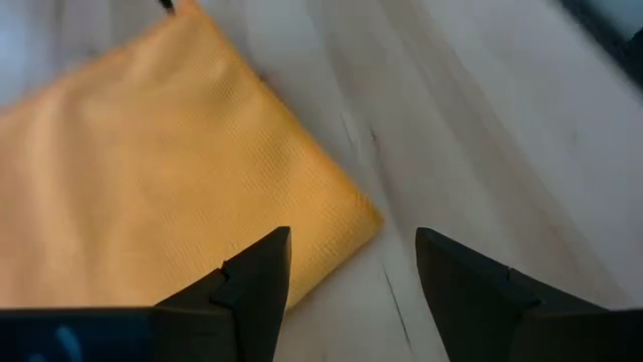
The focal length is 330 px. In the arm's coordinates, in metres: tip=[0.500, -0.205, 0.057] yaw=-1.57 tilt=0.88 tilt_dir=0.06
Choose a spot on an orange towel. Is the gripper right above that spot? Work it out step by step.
Orange towel: pixel (162, 161)
Spot straight below the gripper: (354, 269)
Gap right in the image ≈ -0.100 m
Gap up in the image ≈ 0.059 m
Image right, in the arm's axes = (cos(yaw), sin(yaw)) = (cos(-1.57), sin(-1.57)) = (0.001, -1.000)
Image up, in the arm's axes = (-sin(yaw), cos(yaw)) = (1.000, 0.001)
Move = gap right × image right + gap up × image up = -0.100 × (0.001, -1.000) + 0.059 × (1.000, 0.001) = (0.059, 0.100) m
New position = tip + move = (0.500, -0.205) + (0.059, 0.100) = (0.559, -0.105) m
Distance to move = √(0.059² + 0.100²) = 0.116 m
Lined up (within 0.02 m)? 0.116 ≥ 0.02, so no
